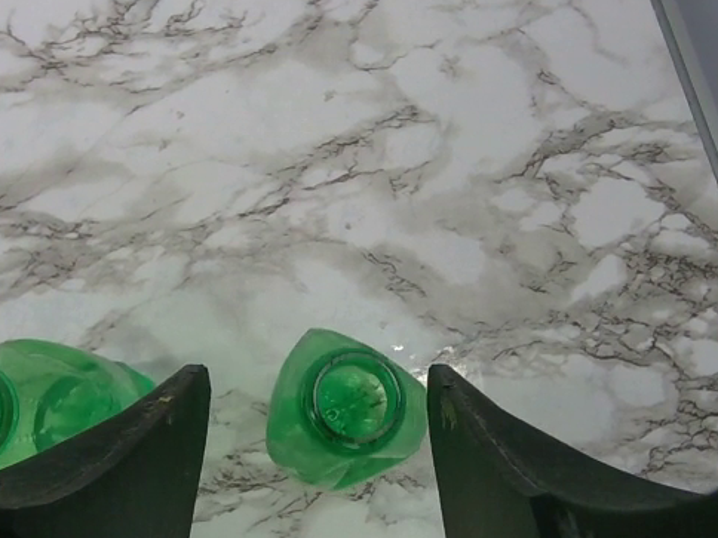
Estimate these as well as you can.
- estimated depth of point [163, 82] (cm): 35.4
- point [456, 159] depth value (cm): 35.3
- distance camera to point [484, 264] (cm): 33.6
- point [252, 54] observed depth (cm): 36.4
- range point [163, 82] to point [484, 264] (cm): 22.0
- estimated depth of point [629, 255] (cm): 34.5
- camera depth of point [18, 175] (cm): 33.0
